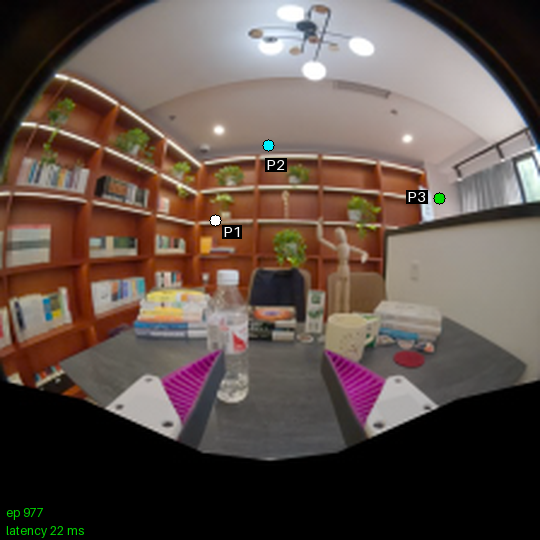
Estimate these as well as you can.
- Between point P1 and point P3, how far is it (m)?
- ~3.19 meters.
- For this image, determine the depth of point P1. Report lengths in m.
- ~2.69 meters.
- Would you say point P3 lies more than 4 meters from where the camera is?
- Nope.
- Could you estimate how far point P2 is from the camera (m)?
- ~2.43 meters.
